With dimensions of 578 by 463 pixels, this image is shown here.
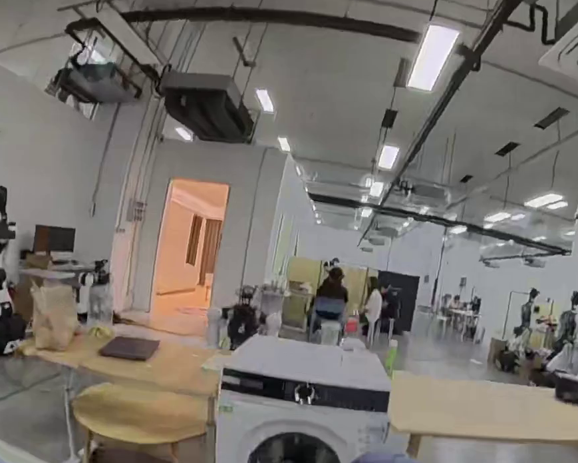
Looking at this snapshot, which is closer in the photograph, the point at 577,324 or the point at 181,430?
the point at 181,430

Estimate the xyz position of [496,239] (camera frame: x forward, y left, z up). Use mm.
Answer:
(6658, -4017, -33)

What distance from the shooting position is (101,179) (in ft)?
19.127

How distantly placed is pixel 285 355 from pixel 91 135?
18.998ft

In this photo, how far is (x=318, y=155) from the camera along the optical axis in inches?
343.32

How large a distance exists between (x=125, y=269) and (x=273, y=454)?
557.2 cm

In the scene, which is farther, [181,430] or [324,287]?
[324,287]

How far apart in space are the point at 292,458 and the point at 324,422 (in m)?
0.202

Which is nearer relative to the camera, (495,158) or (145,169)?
(145,169)

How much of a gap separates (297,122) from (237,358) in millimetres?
8027

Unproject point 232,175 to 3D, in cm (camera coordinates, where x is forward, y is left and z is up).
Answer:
(637.2, 95.7, 93.9)

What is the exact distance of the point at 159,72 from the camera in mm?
5681

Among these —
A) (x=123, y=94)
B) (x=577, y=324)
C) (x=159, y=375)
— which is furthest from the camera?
(x=123, y=94)

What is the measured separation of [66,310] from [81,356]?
19.9 centimetres

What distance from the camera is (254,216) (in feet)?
20.661

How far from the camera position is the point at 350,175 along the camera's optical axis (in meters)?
8.631

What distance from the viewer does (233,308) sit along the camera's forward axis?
2.667m

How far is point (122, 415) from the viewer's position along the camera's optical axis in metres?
1.520

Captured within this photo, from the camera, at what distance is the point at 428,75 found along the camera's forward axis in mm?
3675

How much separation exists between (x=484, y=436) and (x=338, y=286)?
179.56 inches

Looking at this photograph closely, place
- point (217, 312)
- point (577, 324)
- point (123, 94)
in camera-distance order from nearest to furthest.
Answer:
point (217, 312)
point (577, 324)
point (123, 94)

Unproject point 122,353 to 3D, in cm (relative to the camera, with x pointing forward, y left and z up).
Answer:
(145.9, 71.9, -45.9)

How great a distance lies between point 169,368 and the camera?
143.5 centimetres
